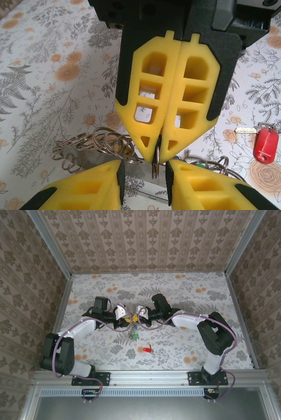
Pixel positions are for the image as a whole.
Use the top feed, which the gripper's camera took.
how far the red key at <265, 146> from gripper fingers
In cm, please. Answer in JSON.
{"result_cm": 19.2}
